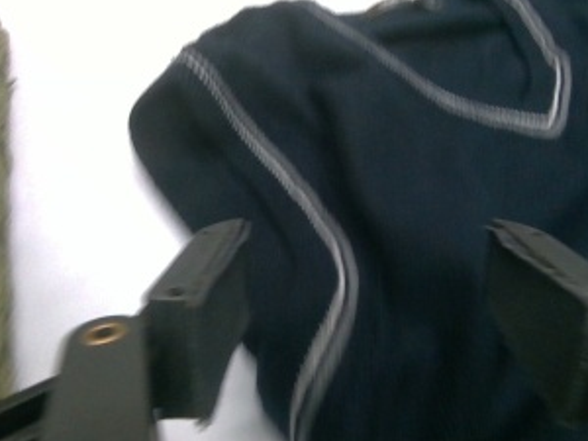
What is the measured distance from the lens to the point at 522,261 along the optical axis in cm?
8.4

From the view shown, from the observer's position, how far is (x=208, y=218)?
19.2cm

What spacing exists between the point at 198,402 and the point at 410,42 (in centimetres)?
26.2

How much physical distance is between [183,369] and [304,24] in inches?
8.99

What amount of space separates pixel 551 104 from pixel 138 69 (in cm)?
24.1

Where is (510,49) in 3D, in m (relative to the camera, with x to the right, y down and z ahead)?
(0.140, -0.110, 0.266)

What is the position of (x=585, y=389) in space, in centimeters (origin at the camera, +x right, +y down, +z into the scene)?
(4.9, 2.8, 6.7)

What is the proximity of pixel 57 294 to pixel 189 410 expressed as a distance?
0.397ft

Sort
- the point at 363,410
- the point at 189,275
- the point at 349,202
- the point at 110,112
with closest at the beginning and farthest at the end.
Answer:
1. the point at 189,275
2. the point at 363,410
3. the point at 349,202
4. the point at 110,112

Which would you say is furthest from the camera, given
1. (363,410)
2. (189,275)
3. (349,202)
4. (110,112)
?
(110,112)

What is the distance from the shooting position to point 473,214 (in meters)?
0.194

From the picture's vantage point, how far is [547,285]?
0.077 metres

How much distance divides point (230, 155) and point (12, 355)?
0.118 metres

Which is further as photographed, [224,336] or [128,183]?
[128,183]

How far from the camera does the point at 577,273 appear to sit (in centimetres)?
7.5

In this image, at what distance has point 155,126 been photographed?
21.9 centimetres

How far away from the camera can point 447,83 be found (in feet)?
0.816

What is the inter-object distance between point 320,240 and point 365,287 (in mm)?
29

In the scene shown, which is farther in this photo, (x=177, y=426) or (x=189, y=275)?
(x=177, y=426)

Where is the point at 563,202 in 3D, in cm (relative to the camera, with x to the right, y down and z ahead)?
(13.4, -0.9, 20.3)

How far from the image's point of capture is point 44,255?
178 millimetres

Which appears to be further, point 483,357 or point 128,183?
point 128,183

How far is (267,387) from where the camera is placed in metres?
0.143
